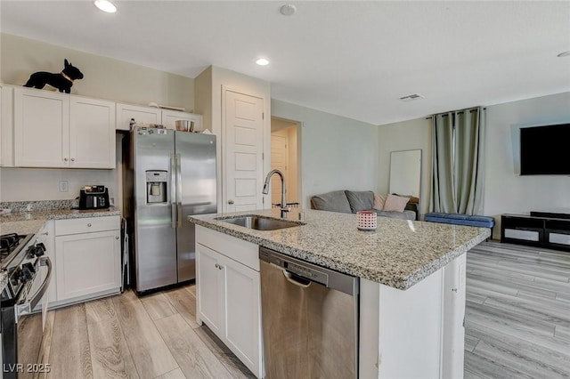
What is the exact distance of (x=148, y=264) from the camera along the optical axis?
2.71 meters

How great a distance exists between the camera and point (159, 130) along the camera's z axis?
2.72 m

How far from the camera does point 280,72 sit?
3.46m

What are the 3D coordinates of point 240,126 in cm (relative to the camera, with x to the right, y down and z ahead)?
(-58, -83, 352)

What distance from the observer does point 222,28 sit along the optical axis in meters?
2.45

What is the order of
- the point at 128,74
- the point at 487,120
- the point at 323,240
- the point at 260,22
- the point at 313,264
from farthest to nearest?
the point at 487,120 → the point at 128,74 → the point at 260,22 → the point at 323,240 → the point at 313,264

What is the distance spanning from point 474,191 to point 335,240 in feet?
17.0

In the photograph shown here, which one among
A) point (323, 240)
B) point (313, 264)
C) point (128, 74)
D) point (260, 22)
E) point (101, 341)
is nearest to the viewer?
point (313, 264)

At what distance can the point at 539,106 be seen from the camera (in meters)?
4.59

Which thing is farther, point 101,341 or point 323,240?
point 101,341

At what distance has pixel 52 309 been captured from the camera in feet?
7.85

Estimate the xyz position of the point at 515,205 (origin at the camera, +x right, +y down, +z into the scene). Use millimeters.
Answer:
(4205, 301, 4867)

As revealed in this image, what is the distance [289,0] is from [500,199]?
528 centimetres

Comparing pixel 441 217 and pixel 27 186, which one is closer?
pixel 27 186

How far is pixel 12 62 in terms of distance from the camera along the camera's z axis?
2.54 meters

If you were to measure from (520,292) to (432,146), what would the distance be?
3.72 meters

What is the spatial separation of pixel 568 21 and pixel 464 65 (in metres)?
0.96

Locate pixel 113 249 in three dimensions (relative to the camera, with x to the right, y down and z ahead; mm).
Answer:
(-1708, 599, 2654)

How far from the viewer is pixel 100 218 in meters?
2.55

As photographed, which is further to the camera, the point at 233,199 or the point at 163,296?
the point at 233,199

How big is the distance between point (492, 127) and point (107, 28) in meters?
6.17

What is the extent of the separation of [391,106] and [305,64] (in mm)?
2620

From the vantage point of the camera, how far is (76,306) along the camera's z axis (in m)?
2.46
